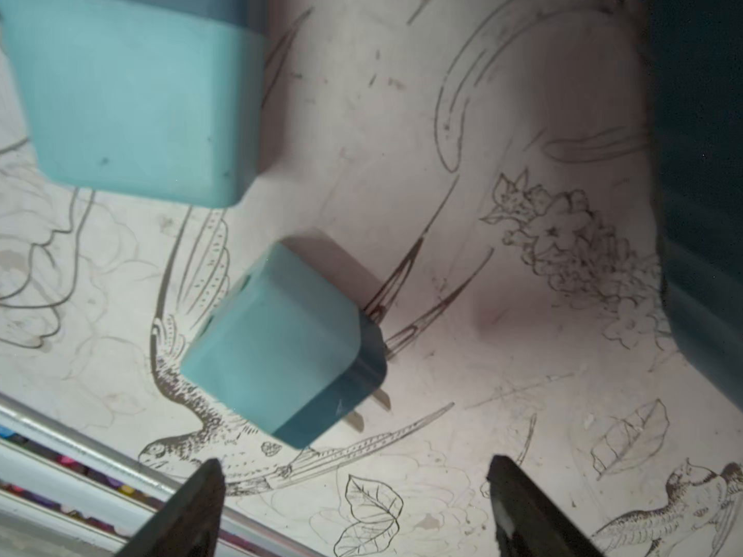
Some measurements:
lateral gap from the gripper to the teal box located at (136, 58): Left 38 mm.
lateral gap from the gripper to the teal plug located at (284, 355): Left 20 mm.
the teal plug located at (284, 355) offset from the gripper tips along pointing direction: 10 mm.
up/down move to align with the teal box located at (136, 58) (tool frame): Up 93 mm.
camera-to-teal box located at (136, 58) distance: 59 mm.
